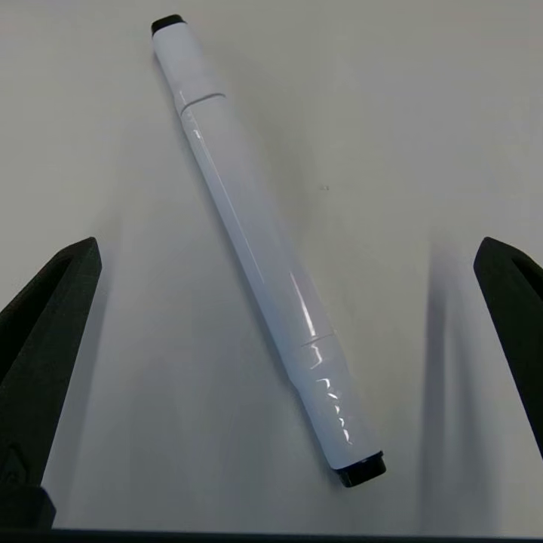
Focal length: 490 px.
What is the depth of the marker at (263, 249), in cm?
14.5
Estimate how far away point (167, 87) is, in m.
0.180
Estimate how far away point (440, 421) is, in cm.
14.5
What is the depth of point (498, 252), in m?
0.115
